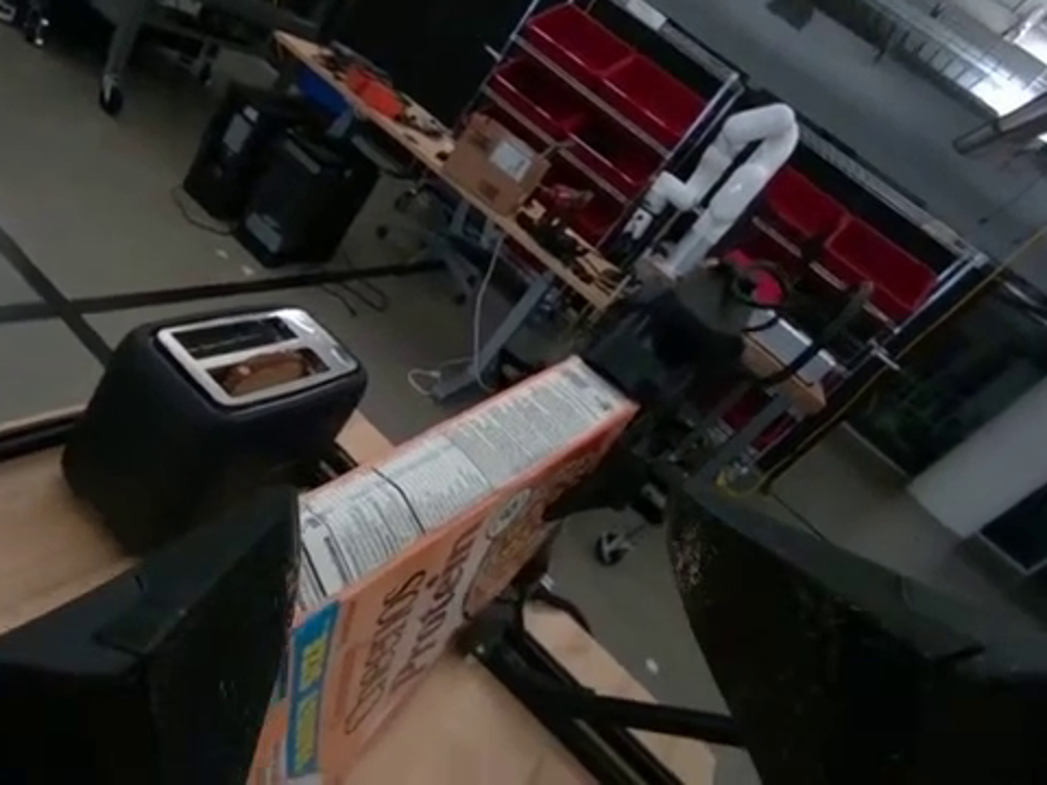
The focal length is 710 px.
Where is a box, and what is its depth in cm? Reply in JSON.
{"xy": [498, 166], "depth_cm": 286.9}
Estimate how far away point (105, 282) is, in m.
2.391
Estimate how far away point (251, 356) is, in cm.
61.8
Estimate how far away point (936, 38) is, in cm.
383.3
